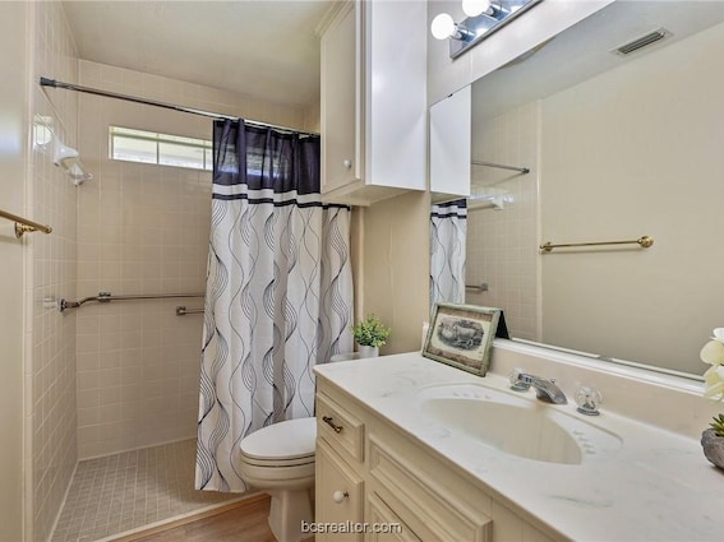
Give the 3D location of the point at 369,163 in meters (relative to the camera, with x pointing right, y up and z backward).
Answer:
(0.03, 0.43, -1.45)

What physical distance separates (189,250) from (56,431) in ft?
4.12

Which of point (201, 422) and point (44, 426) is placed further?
point (201, 422)

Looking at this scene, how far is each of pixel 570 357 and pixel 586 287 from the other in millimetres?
206

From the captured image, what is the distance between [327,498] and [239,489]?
83cm

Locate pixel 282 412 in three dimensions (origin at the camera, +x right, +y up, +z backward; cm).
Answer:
(-44, -79, -199)

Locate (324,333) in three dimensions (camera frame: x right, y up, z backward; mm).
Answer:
(-217, -361, -2076)

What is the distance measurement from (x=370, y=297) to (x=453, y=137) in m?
0.92

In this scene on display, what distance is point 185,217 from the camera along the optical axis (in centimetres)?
247

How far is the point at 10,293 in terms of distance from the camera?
3.64ft

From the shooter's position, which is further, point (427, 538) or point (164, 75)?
point (164, 75)

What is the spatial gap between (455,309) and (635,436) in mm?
665

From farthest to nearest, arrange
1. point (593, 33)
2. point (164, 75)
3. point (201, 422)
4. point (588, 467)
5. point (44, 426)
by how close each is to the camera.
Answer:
point (164, 75) → point (201, 422) → point (44, 426) → point (593, 33) → point (588, 467)

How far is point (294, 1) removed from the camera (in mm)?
1615

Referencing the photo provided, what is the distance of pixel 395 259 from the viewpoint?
1786 mm

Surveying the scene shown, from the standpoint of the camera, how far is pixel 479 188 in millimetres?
1387

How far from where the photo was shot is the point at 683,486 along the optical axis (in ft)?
1.99

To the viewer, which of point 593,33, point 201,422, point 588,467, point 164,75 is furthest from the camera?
point 164,75

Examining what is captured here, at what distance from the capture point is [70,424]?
1.98 m

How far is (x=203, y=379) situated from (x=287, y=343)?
443mm

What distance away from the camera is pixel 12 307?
1121 mm

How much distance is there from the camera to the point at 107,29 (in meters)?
1.82

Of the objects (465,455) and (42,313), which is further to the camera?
(42,313)
